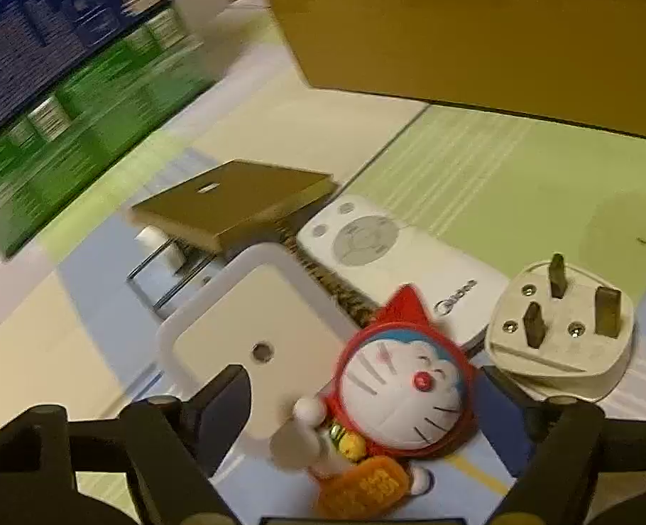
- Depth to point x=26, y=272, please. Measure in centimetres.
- approximately 39.1 cm
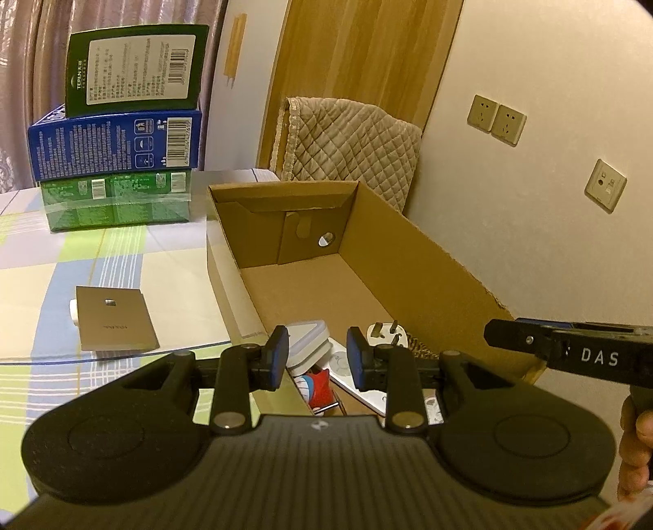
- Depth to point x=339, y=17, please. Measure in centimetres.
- approximately 52.5 cm
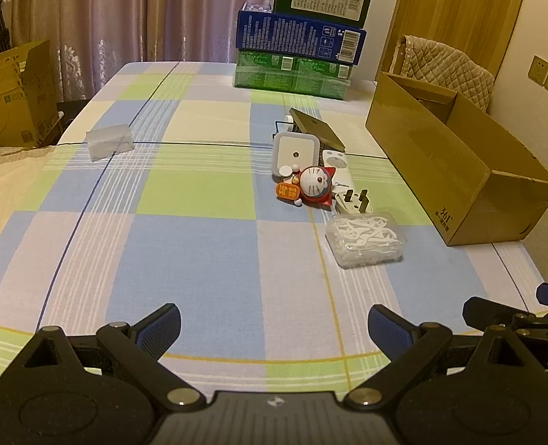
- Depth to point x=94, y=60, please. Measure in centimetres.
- approximately 136.9 cm
